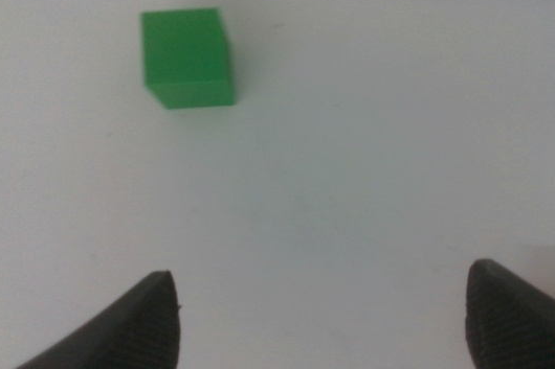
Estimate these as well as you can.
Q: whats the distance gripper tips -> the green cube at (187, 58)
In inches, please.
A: About 9.2 in from the green cube at (187, 58).
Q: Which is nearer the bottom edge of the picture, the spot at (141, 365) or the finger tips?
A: The spot at (141, 365) is nearer the bottom of the picture than the finger tips.
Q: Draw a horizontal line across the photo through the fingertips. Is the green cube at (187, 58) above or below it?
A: The green cube at (187, 58) appears above the fingertips in the photo.
